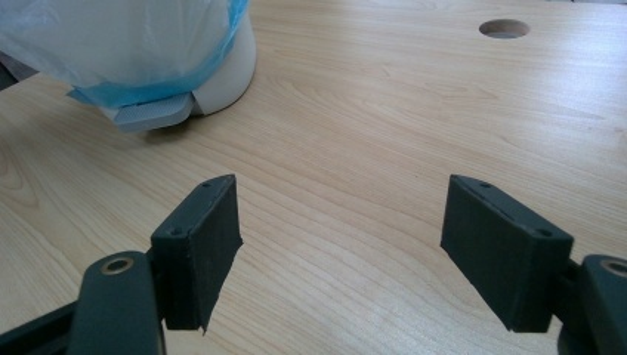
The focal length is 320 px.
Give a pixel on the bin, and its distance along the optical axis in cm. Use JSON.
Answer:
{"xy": [148, 37], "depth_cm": 24.2}

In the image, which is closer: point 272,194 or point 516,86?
point 272,194

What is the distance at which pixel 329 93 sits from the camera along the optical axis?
0.312m

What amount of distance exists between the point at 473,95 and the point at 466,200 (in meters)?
0.221

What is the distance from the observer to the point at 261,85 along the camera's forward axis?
1.133 feet

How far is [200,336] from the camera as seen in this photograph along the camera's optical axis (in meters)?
0.172

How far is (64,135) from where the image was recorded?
0.338 metres

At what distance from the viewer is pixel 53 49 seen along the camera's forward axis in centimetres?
23.8

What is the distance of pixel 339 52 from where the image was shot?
36.8cm

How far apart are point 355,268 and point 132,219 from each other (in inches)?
6.64

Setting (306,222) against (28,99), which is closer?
(306,222)

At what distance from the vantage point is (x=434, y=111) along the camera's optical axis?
10.64 inches

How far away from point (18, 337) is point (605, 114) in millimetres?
332

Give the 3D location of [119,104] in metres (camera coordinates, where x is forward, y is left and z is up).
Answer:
(0.291, 0.177, 0.066)

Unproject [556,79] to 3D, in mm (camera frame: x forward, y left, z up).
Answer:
(275, -210, 84)

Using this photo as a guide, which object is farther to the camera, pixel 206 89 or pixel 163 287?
pixel 206 89

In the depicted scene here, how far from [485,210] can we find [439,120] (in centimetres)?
19.5

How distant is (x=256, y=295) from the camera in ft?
0.601
